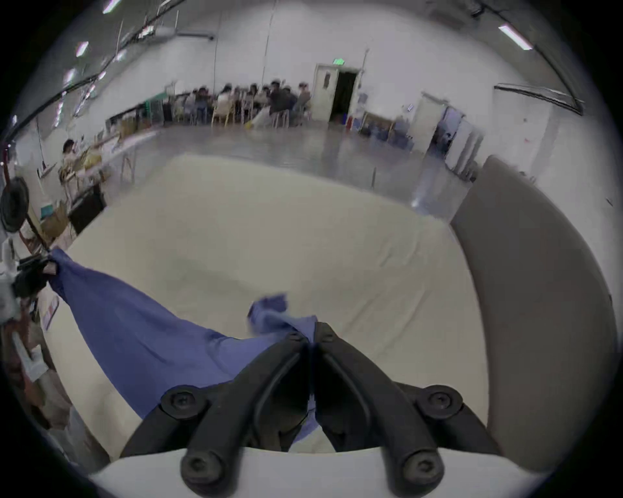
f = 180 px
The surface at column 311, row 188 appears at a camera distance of 0.9 m.
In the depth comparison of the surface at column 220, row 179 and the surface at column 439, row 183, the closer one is the surface at column 220, row 179.
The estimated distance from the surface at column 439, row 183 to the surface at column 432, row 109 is 3.4 m.
